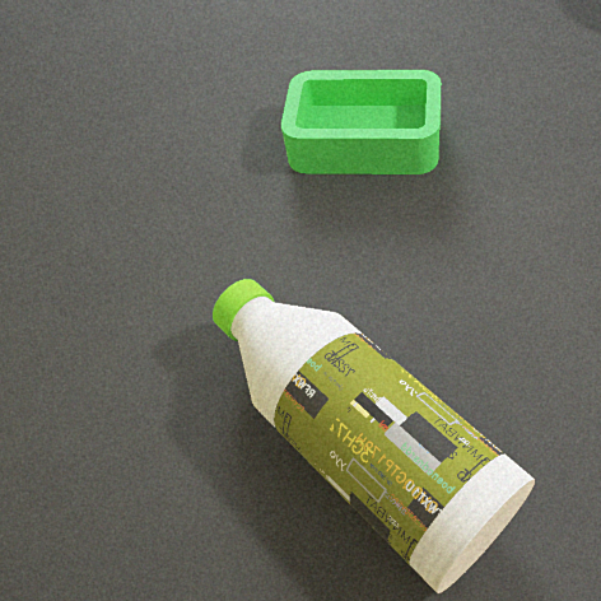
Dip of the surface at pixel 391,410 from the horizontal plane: 6°
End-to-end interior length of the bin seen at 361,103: 3.2 inches
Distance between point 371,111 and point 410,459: 10.7 inches
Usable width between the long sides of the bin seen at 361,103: 1.8 inches
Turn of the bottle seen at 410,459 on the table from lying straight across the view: 49°
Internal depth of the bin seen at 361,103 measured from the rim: 0.9 inches
